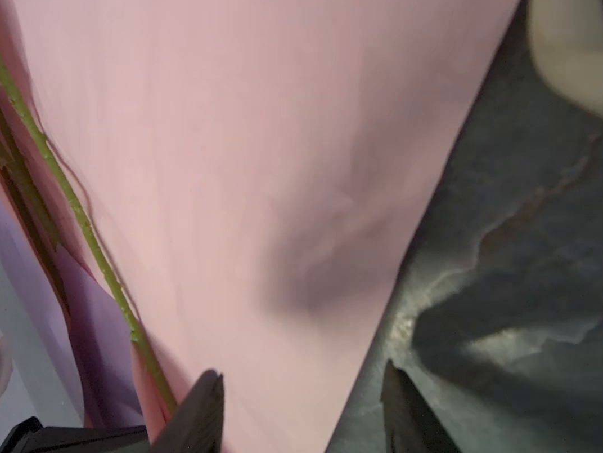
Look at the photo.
In the image from the wrist camera, what shift lines the gripper up on the wrapping paper at [246, 14] in mm? left by 13 mm / up by 78 mm
